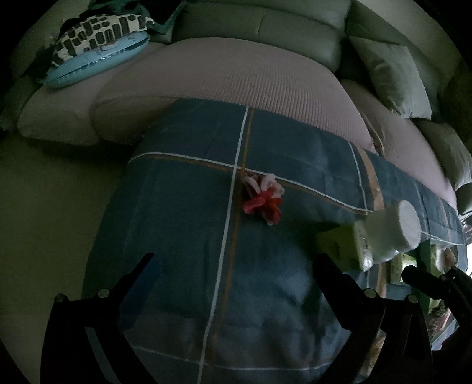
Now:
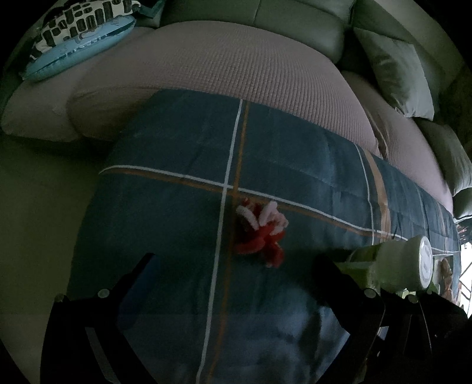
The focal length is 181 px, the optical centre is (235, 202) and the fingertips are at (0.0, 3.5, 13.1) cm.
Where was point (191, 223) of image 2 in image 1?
[207, 192]
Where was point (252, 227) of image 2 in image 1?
[255, 191]
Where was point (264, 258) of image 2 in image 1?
[266, 217]
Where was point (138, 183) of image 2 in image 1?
[164, 165]
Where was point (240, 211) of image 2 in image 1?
[246, 179]
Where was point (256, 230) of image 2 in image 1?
[258, 194]
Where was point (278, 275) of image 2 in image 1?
[278, 235]
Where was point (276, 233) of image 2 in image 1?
[275, 197]
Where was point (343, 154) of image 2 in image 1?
[336, 148]
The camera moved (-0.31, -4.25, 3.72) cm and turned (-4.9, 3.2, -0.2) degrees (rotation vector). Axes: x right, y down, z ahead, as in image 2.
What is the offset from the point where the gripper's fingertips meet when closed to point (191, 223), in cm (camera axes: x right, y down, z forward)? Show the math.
Same point in image 1: (207, 192)
Lens distortion: small
With the camera's turn undone = (207, 192) rotated by (4.9, -3.2, 0.2) degrees = (196, 176)
Disparity in y = 176 − 223 = -47 px
Pixels from centre = 176 − 202 = -26 px
Depth = (focal length × move down − pixels from centre × move ahead) / disparity = (181 × (-4.25) − (-26) × 3.72) / (-47) = (-769.25 − (-96.72)) / (-47) = -672.53 / (-47) = 14.3 cm
Right of the camera = (x − centre x) × depth / focal length = (191 − 235) × 14.3 / 181 = -3.5 cm
Down from the camera = (y − centre y) × depth / focal length = (223 − 202) × 14.3 / 181 = 1.7 cm
From the fingertips = (right, down, depth) − fingertips = (-3.5, 1.7, 14.3) − (0.0, 3.5, 13.1) = (-3.5, -1.8, 1.2) cm
Between the fingers? no
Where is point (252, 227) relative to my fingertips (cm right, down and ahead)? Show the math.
Same point in image 1: (255, 191)
Lens distortion: small
With the camera's turn undone = (255, 191) rotated by (4.9, -3.2, 0.2) degrees = (245, 175)
Disparity in y = 175 − 227 = -52 px
Pixels from centre = 175 − 202 = -27 px
Depth = (focal length × move down − pixels from centre × move ahead) / disparity = (181 × (-4.25) − (-27) × 3.72) / (-52) = (-769.25 − (-100.44)) / (-52) = -668.81 / (-52) = 12.9 cm
Right of the camera = (x − centre x) × depth / focal length = (252 − 235) × 12.9 / 181 = 1.2 cm
Down from the camera = (y − centre y) × depth / focal length = (227 − 202) × 12.9 / 181 = 1.8 cm
From the fingertips = (right, down, depth) − fingertips = (1.2, 1.8, 12.9) − (0.0, 3.5, 13.1) = (1.2, -1.7, -0.2) cm
Between the fingers? maybe
